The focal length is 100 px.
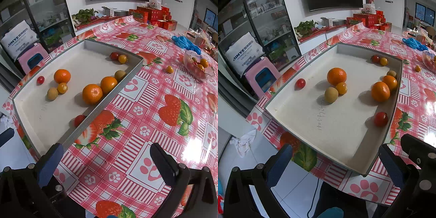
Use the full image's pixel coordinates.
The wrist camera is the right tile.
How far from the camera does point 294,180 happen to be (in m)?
0.639

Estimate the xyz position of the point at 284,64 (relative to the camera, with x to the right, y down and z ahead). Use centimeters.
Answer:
(-63.2, -65.1, 131.4)

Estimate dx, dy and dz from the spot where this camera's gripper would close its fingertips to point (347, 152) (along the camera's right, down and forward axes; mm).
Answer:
(20, 24, 15)

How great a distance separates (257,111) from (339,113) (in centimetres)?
18.0

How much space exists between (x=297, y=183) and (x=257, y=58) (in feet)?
3.770

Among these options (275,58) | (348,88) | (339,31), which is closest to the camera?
(348,88)

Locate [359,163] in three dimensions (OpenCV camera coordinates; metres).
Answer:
(0.047, 0.079, 0.130)

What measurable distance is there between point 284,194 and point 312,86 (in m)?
0.876

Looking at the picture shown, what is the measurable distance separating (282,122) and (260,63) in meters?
0.912

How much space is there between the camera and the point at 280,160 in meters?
0.078

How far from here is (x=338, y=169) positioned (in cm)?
13.2

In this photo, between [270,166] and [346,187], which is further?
[346,187]

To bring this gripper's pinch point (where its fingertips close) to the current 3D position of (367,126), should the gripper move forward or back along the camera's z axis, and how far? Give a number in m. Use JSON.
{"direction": "forward", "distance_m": 0.031}

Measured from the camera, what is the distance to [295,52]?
4.357 feet

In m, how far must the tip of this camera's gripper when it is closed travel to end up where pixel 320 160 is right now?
0.045

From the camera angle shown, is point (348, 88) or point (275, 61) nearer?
point (348, 88)

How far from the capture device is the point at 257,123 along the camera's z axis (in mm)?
195

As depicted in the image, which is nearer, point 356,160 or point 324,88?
point 356,160

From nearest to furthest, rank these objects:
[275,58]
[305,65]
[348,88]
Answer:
1. [348,88]
2. [305,65]
3. [275,58]

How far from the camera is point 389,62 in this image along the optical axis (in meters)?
0.232

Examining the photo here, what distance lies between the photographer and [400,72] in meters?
0.186

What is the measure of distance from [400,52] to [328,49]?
285 mm

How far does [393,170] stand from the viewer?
63mm

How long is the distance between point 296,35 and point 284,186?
1.743m

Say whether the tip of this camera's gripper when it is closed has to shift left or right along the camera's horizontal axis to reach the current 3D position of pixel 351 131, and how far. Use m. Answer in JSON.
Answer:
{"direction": "right", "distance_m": 0.030}

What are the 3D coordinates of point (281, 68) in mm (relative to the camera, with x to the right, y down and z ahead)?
(-662, -595, 1314)

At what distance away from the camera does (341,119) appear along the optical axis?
0.175 m
